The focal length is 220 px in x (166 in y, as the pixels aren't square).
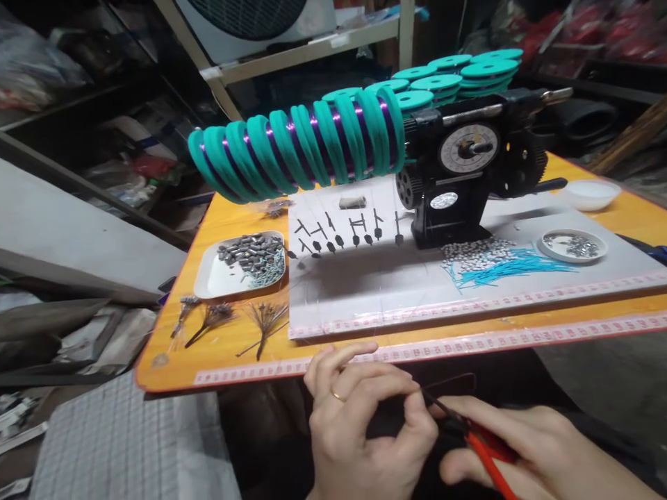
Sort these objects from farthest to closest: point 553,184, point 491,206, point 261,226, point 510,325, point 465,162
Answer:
point 261,226 → point 491,206 → point 553,184 → point 510,325 → point 465,162

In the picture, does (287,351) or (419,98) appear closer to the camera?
(287,351)

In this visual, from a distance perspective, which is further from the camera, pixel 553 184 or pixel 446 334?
pixel 553 184

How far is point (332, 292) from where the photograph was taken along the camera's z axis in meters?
0.265

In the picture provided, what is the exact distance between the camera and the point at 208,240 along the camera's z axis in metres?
0.416

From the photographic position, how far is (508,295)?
222 mm

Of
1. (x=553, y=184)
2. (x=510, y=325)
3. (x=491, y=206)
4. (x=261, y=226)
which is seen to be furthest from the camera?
(x=261, y=226)

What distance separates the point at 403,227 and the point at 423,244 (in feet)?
0.159

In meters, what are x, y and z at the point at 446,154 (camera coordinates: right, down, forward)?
(0.096, -0.109, 0.186)

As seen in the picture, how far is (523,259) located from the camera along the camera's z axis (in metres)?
0.243

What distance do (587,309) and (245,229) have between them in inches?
18.90

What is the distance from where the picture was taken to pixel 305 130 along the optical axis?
153 millimetres

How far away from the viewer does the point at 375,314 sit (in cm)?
23.6

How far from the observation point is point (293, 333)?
24.0 centimetres

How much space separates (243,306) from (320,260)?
0.131 meters

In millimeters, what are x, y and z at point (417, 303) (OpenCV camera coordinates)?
(89, 75, 235)

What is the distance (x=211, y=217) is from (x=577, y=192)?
61.6 cm

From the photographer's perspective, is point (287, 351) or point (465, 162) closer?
point (465, 162)

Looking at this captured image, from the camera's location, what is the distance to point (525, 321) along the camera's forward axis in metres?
0.217

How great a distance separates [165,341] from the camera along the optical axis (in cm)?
28.8

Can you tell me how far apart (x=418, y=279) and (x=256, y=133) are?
237 millimetres

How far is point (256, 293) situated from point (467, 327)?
25.7 centimetres

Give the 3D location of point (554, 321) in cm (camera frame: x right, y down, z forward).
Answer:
(21.5, 9.3, 21.3)
